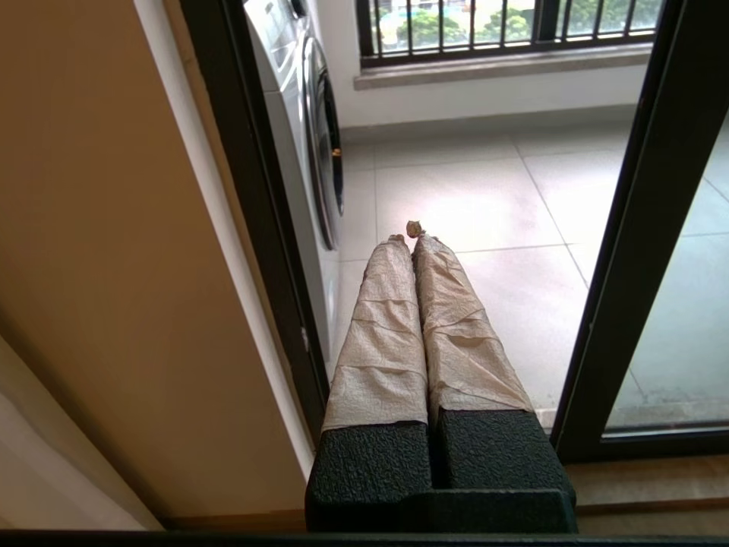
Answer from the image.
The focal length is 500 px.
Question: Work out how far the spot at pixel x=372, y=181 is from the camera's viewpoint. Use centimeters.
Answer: 187.2 centimeters from the camera.

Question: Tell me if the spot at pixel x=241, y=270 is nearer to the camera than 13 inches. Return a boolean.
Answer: false

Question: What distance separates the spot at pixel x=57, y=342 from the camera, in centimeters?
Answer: 65.6 centimeters from the camera.

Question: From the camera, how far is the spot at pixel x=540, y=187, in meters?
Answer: About 1.726 meters.

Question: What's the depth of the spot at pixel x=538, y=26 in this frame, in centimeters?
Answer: The camera is 201.5 centimeters from the spot at pixel x=538, y=26.

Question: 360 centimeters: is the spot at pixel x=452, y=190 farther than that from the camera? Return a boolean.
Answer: false

